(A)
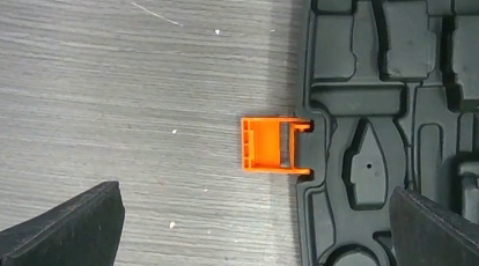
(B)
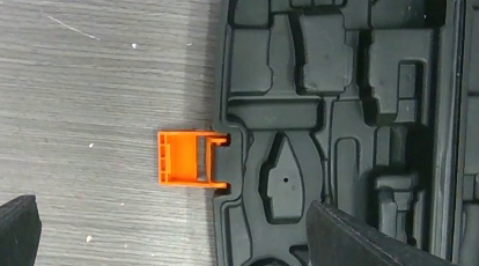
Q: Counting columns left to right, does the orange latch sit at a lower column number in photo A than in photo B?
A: no
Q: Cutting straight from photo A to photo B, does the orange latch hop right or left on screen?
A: left
